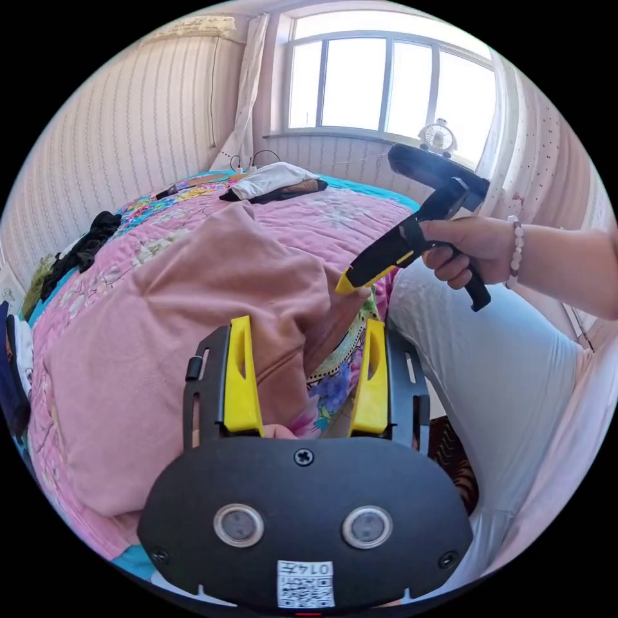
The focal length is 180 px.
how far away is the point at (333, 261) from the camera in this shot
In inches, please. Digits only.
13.1
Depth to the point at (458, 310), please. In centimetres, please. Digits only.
22.7
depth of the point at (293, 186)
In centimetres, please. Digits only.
61.9
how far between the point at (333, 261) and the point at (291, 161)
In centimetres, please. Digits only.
197.3
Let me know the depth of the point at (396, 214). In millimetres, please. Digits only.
558
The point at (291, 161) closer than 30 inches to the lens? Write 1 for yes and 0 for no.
0
